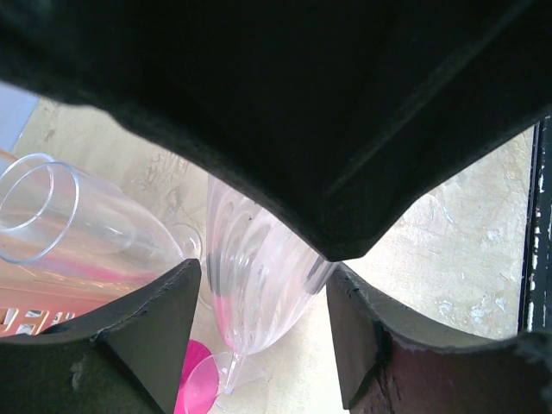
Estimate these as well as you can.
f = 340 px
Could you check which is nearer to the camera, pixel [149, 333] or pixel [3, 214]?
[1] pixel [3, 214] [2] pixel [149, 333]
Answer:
[2] pixel [149, 333]
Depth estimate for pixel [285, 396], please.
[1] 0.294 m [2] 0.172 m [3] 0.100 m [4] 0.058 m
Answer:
[1] 0.294 m
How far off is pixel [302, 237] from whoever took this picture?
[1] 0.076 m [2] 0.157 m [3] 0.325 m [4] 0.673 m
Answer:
[1] 0.076 m
